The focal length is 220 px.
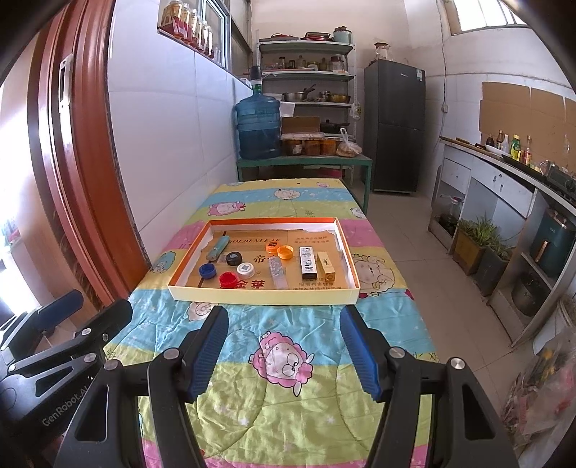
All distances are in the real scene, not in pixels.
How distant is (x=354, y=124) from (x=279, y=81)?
0.985m

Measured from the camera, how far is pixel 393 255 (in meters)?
1.291

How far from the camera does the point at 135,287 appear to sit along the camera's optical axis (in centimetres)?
37.1

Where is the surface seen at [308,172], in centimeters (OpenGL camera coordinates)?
(21.1, 72.9, -194.1)

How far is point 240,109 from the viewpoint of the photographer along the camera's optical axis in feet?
3.493

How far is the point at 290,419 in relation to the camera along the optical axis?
0.605ft

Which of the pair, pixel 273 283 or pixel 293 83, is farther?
pixel 293 83

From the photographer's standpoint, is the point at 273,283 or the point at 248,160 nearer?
the point at 273,283

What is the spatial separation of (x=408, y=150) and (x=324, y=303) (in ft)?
7.668

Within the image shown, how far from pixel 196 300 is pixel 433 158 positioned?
256.7cm

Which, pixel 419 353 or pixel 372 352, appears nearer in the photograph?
pixel 372 352

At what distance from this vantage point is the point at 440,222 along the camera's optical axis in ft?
4.564

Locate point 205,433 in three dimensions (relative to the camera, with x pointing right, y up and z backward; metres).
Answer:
(-0.086, -0.196, -0.166)

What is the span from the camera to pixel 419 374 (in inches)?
2.38

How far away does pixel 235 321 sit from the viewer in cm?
30.0

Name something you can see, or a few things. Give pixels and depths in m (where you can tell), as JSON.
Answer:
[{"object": "counter", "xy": [511, 187]}, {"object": "shallow cardboard tray", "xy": [263, 294], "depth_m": 0.311}, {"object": "cartoon-print cloth", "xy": [288, 360], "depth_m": 0.249}]

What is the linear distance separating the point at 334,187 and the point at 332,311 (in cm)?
57.4

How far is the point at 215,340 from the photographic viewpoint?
0.096 metres
